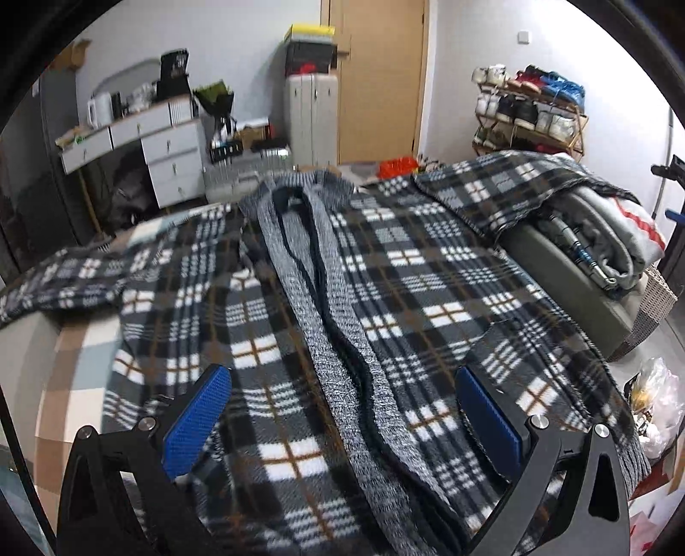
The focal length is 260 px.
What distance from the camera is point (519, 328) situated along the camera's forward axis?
0.196 metres

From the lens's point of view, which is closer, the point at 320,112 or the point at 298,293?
the point at 298,293

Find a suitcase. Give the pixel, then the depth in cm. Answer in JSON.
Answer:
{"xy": [311, 116], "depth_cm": 107.9}

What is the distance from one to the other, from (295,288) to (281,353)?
6.5 centimetres

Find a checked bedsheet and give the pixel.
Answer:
[77, 385]

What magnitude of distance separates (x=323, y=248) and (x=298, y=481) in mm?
221

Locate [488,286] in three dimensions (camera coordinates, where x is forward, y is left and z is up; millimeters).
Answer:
(246, -159, 5)

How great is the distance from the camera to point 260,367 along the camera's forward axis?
18.1 cm

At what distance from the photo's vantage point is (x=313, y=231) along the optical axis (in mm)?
304

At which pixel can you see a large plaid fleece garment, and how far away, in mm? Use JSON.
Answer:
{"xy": [257, 308], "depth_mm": 222}

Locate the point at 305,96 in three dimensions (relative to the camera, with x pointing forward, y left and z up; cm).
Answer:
(100.2, 16.2, 94.6)

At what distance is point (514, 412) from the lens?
0.212ft

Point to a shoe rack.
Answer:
[531,111]

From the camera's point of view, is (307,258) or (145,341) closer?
(145,341)

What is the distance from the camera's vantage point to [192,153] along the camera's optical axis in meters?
1.032

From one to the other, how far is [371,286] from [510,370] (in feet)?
0.477

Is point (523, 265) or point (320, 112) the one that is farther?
point (320, 112)

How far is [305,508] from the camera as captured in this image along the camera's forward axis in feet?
0.348

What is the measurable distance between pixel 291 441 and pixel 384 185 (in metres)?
0.389

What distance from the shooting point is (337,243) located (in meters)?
0.296

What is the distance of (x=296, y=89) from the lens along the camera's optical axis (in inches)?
38.24

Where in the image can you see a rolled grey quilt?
[608, 244]

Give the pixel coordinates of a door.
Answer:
[377,77]
